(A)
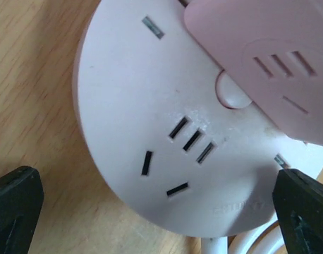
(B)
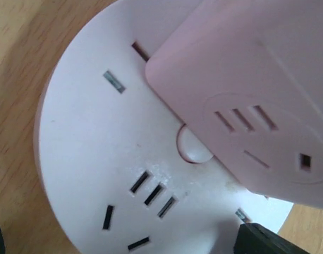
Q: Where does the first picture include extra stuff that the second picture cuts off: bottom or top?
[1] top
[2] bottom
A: 2
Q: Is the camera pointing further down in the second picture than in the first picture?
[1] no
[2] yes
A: 1
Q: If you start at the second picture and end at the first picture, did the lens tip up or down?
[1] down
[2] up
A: 1
